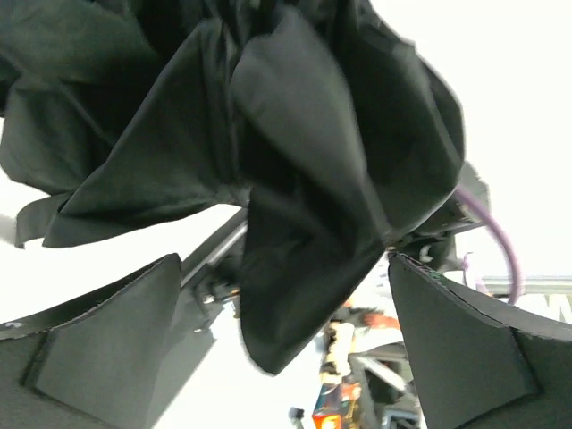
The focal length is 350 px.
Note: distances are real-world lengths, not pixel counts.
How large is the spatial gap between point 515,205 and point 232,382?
0.718 metres

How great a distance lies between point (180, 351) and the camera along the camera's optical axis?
573 mm

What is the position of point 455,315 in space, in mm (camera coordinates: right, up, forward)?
(41, -22, 84)

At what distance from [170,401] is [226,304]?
0.639 ft

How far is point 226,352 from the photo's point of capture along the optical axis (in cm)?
67.7

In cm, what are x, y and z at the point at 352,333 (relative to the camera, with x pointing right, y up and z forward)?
(22.5, -36.4, 116.5)

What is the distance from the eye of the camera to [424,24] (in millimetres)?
643

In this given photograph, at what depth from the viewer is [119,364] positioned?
90 millimetres

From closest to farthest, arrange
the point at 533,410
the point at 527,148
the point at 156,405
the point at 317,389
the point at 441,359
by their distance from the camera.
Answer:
the point at 533,410
the point at 441,359
the point at 156,405
the point at 527,148
the point at 317,389

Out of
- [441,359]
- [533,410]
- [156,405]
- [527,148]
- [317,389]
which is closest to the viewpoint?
[533,410]

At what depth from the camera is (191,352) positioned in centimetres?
59.4

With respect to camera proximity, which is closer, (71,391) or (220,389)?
(71,391)

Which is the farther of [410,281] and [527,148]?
[527,148]

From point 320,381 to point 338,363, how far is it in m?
0.077

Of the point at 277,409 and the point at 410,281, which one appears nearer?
the point at 410,281

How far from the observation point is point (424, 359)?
10.3 centimetres

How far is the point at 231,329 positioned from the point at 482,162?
632 mm

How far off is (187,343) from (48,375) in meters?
0.564

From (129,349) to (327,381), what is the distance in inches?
42.99

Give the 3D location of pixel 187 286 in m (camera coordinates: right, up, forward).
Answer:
(-0.164, -0.106, 0.596)

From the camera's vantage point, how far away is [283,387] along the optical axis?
0.856 metres

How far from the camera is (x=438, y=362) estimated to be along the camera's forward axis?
3.68 inches

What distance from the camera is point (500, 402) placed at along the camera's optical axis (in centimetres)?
6.7
